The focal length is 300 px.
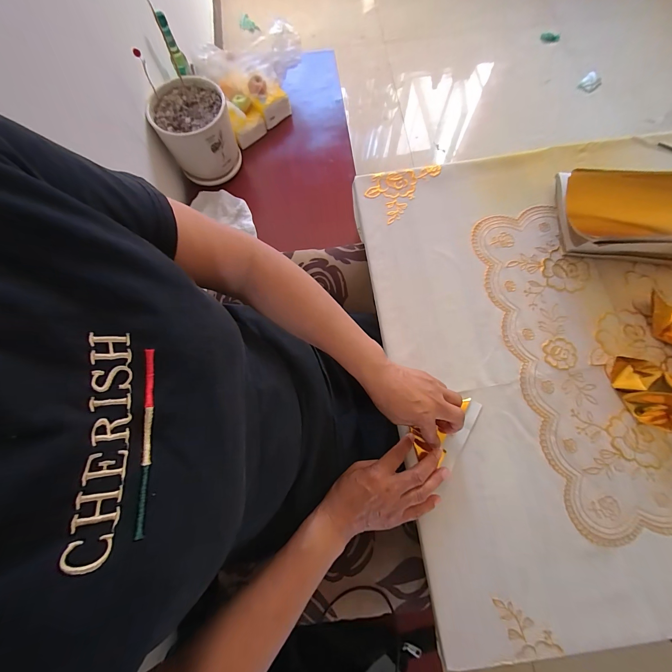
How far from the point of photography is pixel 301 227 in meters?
0.791

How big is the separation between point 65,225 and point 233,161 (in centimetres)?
70.9

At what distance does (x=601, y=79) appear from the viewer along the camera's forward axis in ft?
3.641

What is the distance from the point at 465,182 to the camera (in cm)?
50.1

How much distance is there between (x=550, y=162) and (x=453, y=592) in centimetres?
64.8

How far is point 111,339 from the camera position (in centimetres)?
17.7

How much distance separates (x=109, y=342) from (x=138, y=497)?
0.089 m

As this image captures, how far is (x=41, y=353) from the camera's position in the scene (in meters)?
0.156

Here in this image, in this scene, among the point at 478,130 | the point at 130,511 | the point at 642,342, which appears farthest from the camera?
the point at 478,130

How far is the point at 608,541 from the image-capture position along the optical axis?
36.7 cm

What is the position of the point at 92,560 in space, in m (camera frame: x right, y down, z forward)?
(-0.117, 0.108, 0.143)

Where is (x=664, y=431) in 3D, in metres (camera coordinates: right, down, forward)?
(0.433, 0.126, 0.394)

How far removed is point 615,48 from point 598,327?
1.410m

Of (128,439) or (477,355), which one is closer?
(128,439)

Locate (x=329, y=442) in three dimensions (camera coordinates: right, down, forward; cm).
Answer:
(-0.9, 14.1, 39.7)

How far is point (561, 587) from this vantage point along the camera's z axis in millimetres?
359

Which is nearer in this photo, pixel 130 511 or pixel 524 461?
pixel 130 511

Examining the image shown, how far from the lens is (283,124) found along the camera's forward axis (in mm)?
819

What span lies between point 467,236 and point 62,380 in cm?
51.5

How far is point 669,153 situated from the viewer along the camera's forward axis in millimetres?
498

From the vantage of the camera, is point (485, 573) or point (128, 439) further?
point (485, 573)

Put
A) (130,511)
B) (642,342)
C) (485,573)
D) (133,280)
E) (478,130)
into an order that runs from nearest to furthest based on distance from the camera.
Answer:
(130,511), (133,280), (485,573), (642,342), (478,130)

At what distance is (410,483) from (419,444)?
0.225ft
